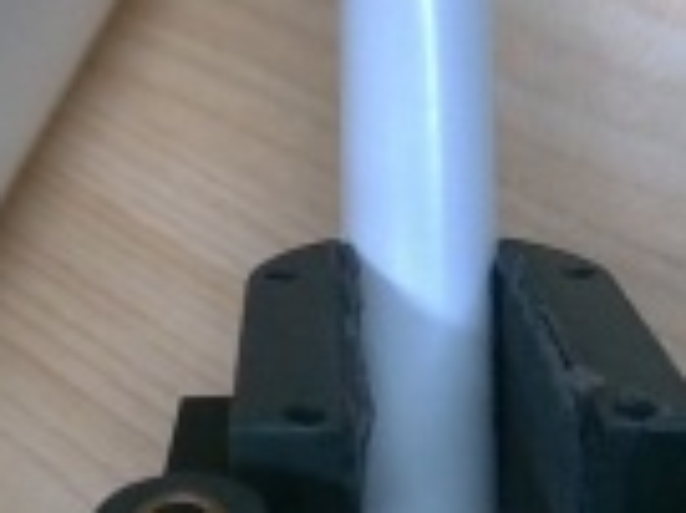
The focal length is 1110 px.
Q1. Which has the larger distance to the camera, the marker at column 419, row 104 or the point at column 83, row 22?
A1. point at column 83, row 22

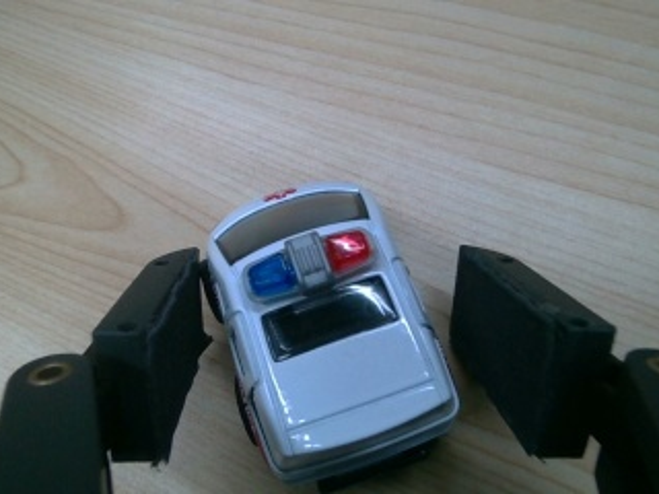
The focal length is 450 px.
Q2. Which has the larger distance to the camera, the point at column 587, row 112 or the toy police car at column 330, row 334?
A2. point at column 587, row 112

